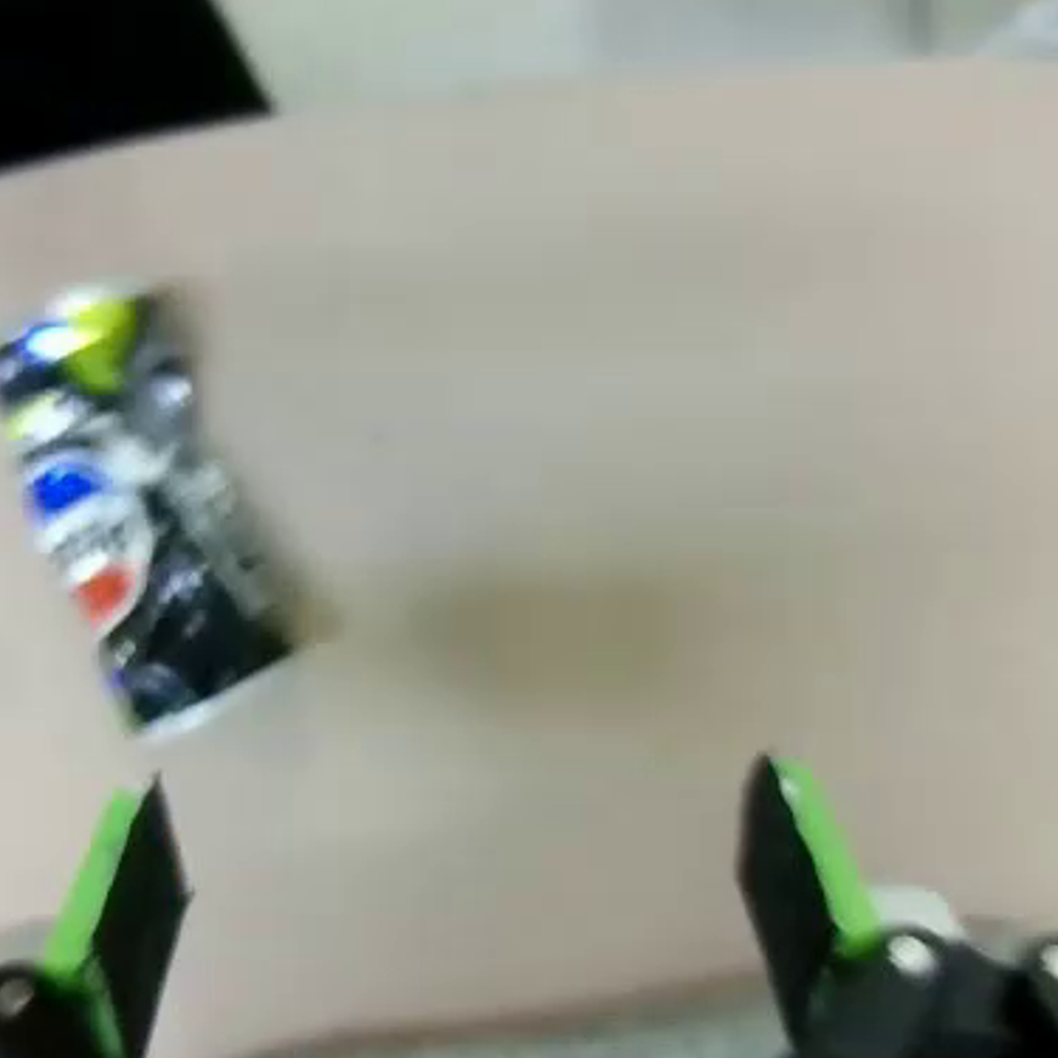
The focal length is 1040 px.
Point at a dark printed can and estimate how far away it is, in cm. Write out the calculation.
Location: (139, 520)
Edge pixels: (54, 303), (212, 705)
Size in the image = √((212 - 54)² + (705 - 303)²) = 432 px
True size ≈ 10.6 cm
Distance = focal length · true size / size in the image = 1040 · 10.6 / 432 = 25.5 cm
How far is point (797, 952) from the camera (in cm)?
10.8
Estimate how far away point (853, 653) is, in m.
0.275
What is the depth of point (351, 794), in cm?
29.0
